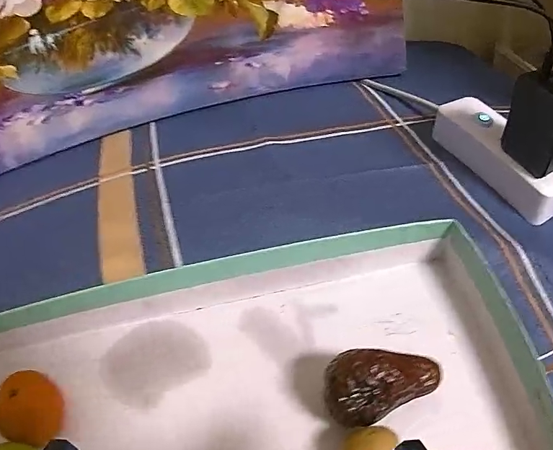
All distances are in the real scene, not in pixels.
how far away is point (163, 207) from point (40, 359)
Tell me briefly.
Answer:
~12.4 cm
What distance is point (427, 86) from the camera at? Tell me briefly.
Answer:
It's about 40.3 cm away.
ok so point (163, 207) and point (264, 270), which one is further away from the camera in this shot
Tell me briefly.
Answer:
It would be point (163, 207).
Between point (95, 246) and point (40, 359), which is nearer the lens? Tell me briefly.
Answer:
Point (40, 359), by the look of it.
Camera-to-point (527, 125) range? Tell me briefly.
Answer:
Approximately 25.2 cm.
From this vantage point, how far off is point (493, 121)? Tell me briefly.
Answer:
It's 30.8 cm away.
